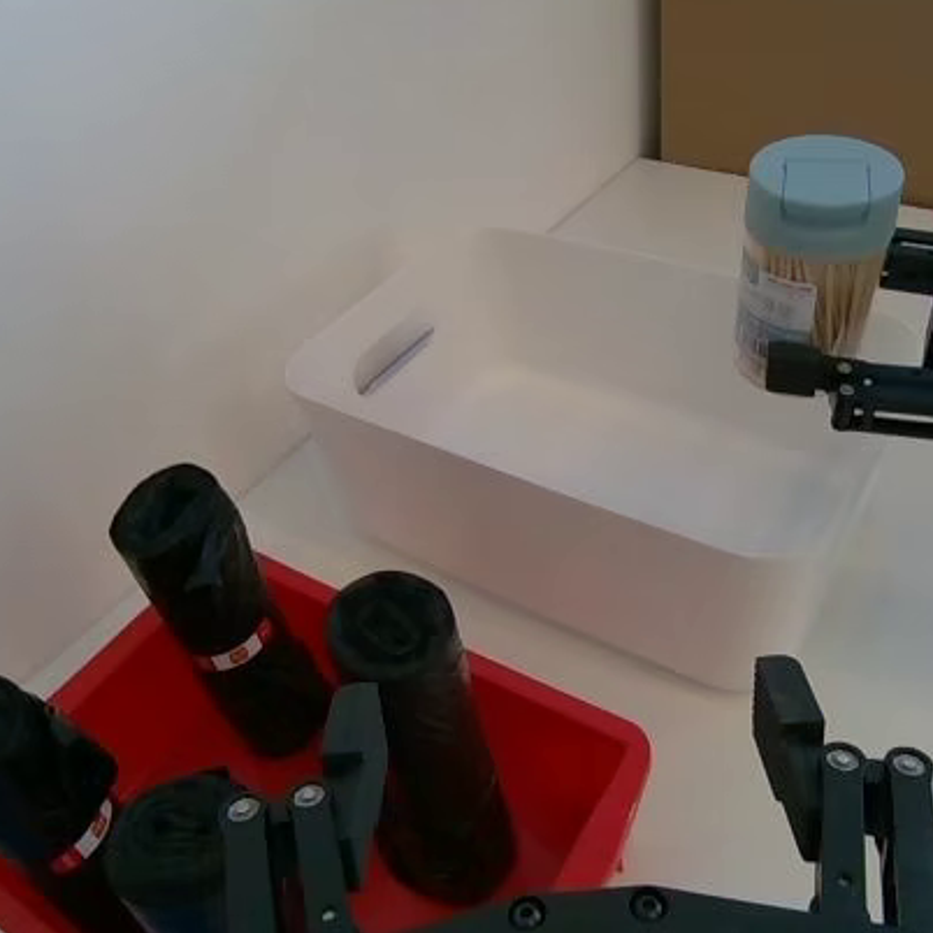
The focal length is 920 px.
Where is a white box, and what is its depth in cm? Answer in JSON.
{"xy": [539, 423], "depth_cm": 61.7}
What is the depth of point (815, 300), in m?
0.315
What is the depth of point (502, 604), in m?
0.498
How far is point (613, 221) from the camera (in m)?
0.840
